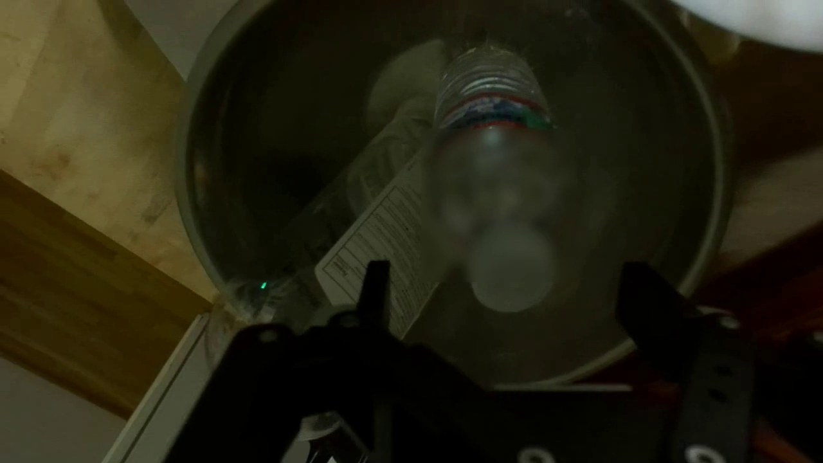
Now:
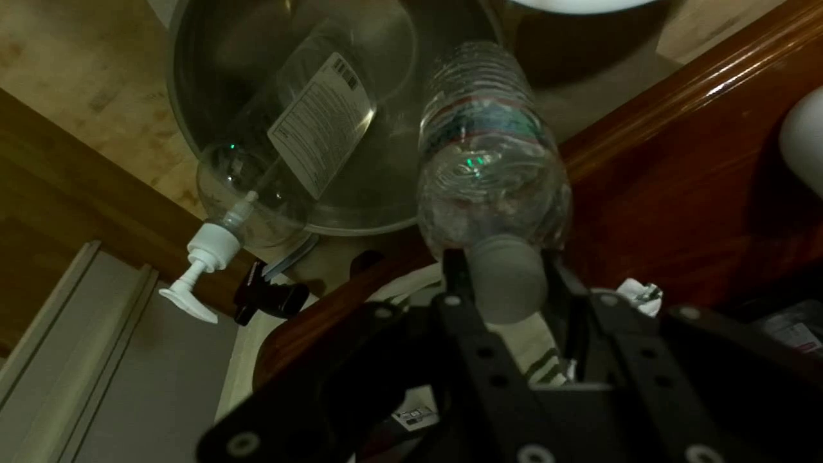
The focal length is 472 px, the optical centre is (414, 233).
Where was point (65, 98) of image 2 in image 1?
[116, 210]
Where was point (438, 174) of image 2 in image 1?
moved
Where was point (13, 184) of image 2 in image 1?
[137, 265]
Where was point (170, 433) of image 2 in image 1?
out of view
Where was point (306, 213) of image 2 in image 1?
hidden
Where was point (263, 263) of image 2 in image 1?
hidden
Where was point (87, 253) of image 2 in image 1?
[195, 329]
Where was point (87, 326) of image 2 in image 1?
[189, 405]
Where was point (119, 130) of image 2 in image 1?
[174, 242]
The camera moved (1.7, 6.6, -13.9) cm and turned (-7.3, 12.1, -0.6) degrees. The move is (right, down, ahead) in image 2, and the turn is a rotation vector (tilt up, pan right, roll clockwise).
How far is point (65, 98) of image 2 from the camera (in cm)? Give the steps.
In image 1: (116, 210)
Lens distortion: small
Without the rotation = (116, 210) rotated by (7.3, -12.1, 0.6) degrees = (-54, 134)
Disparity in x = -54 - 65 = -119 px
Pixels from centre = -54 - 414 = -468 px
Depth = (focal length * move right - pixels from centre * move ahead) / disparity = (472 * 1.7 - (-468) * (-13.9)) / (-119) = (802.4 - 6505.2) / (-119) = -5702.8 / (-119) = 47.9 cm
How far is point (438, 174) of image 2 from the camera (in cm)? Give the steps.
In image 1: it moved, so can't triangulate
Depth ~ 19.2 cm
